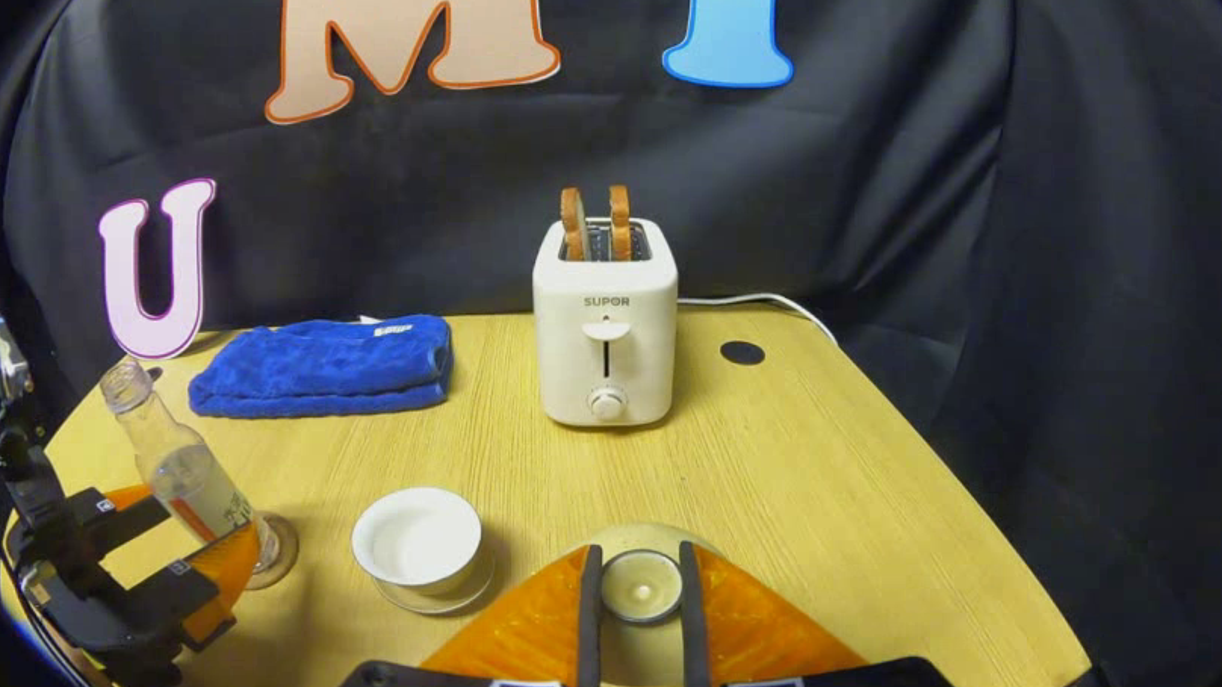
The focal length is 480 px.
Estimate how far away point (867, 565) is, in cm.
29.6
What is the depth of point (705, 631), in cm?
9.2
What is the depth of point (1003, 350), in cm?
59.0
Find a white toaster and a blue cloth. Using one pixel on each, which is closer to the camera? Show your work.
White toaster: pixel (602, 301), depth: about 38.1 cm
Blue cloth: pixel (307, 369), depth: about 46.6 cm
Comparison: 38.1 < 46.6
Closer: white toaster
